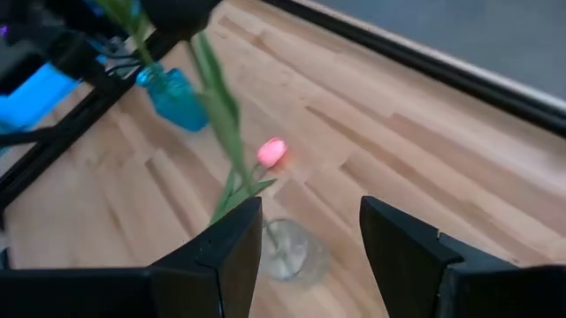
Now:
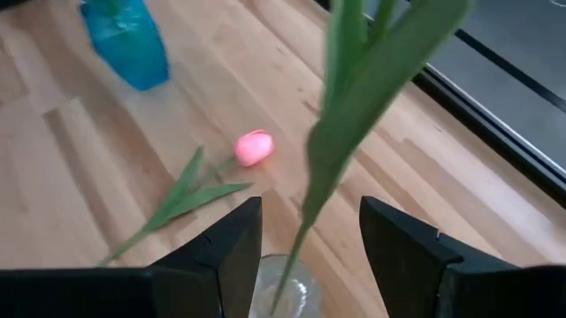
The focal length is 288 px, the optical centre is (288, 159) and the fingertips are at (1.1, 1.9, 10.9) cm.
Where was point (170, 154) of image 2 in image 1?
[219, 171]
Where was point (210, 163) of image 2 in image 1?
[245, 171]
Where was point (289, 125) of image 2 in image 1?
[297, 128]
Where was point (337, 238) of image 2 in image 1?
[345, 206]
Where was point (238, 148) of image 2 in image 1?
[260, 156]
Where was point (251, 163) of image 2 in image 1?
[272, 164]
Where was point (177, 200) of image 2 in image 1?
[226, 201]
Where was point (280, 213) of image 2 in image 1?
[299, 195]
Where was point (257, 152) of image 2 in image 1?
[274, 155]
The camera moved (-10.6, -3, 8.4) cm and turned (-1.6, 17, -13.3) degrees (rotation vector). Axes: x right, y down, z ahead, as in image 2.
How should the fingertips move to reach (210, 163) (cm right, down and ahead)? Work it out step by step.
Same point in image 1: (245, 171)
Lens distortion: small
Without the rotation = (245, 171) rotated by (1.6, -17, 13.3) degrees = (151, 142)
Parallax in x = 151 - 210 = -59 px
Pixels from centre = 151 - 288 = -137 px
Depth = (focal length * move right - pixels from centre * move ahead) / parallax = (288 * (-10.6) - (-137) * 8.4) / (-59) = (-3052.8 - (-1150.8)) / (-59) = -1902 / (-59) = 32.2 cm
Right of the camera = (x - centre x) * depth / focal length = (210 - 288) * 32.2 / 288 = -8.7 cm
Down from the camera = (y - centre y) * depth / focal length = (163 - 159) * 32.2 / 288 = 0.4 cm
Offset = (right, down, depth) - fingertips = (-8.7, 0.4, 32.2) - (1.1, 1.9, 10.9) = (-9.8, -1.5, 21.3) cm
If I closed now, would that point be between the fingertips? no
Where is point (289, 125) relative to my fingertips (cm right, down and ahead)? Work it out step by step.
Same point in image 1: (297, 128)
Lens distortion: small
Without the rotation = (297, 128) rotated by (1.6, -17, 13.3) degrees = (219, 112)
Parallax in x = 219 - 289 = -70 px
Pixels from centre = 219 - 288 = -69 px
Depth = (focal length * move right - pixels from centre * move ahead) / parallax = (288 * (-10.6) - (-69) * 8.4) / (-70) = (-3052.8 - (-579.6)) / (-70) = -2473.2 / (-70) = 35.3 cm
Right of the camera = (x - centre x) * depth / focal length = (289 - 288) * 35.3 / 288 = 0.1 cm
Down from the camera = (y - centre y) * depth / focal length = (125 - 159) * 35.3 / 288 = -4.2 cm
Offset = (right, down, depth) - fingertips = (0.1, -4.2, 35.3) - (1.1, 1.9, 10.9) = (-1.0, -6.1, 24.4) cm
If I closed now, would that point be between the fingertips? no
